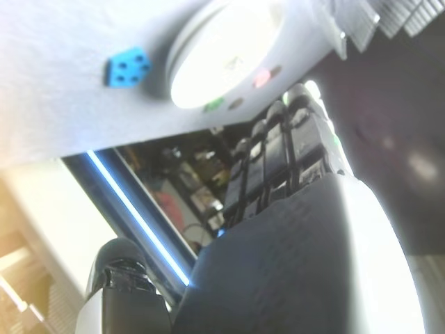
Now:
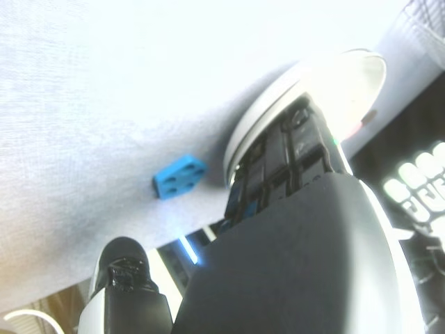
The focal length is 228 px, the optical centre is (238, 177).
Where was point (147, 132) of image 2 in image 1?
[113, 10]
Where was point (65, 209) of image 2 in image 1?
[33, 64]
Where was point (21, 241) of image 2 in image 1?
out of view
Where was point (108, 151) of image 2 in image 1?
[81, 16]
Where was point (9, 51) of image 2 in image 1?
out of view
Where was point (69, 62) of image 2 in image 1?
out of view
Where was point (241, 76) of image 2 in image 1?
out of view
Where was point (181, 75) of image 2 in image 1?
out of view
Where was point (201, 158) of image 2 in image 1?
[147, 55]
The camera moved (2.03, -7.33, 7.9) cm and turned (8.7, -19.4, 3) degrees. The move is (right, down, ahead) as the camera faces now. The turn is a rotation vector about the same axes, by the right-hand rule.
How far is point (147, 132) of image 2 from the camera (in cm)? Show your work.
Same point in image 1: (113, 10)
Lens distortion: small
With the camera's turn undone = (113, 10) rotated by (-8.7, 19.4, -3) degrees = (201, 76)
Shift in y = 76 - 132 = -56 px
Pixels from centre = 76 - 177 = -101 px
Depth = (focal length * move down - pixels from centre * move ahead) / shift = (228 * (-7.33) - (-101) * 7.9) / (-56) = (-1671.24 - (-797.9)) / (-56) = -873.34 / (-56) = 15.6 cm
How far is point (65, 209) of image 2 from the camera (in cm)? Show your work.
Same point in image 1: (33, 64)
Lens distortion: too large to triangulate
Depth by eye ~ 15.4 cm
